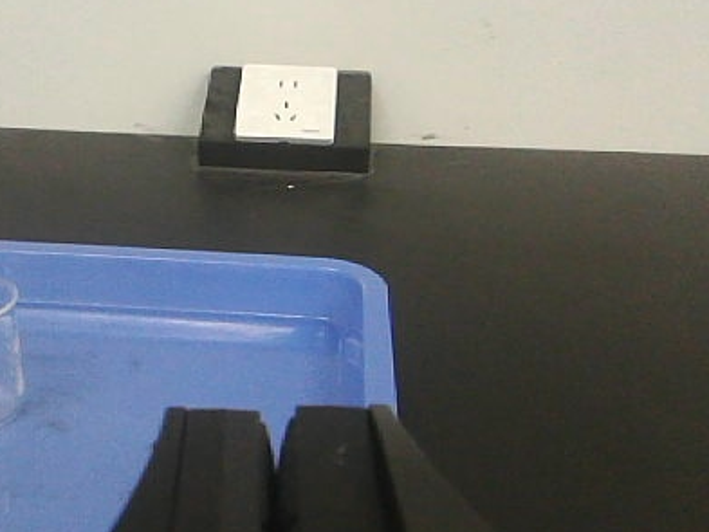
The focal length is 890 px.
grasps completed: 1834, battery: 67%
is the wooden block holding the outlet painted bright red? No, the block around the outlet is black or dark grey, and I can't tell what it's made of.
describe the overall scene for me A blue plastic tray sits on a black surface, with a clear cup-like item partly visible at the left edge. Behind it, a white power outlet is mounted on a dark block near a pale wall. Dark gripper fingers show at the bottom of the frame.
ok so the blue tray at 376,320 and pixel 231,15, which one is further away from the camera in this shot pixel 231,15
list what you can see A blue tray, part of a clear container, a white power outlet on a dark block, a black surface, a pale wall and dark gripper fingers.
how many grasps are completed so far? 1834 grasps
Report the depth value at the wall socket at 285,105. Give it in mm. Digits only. 776
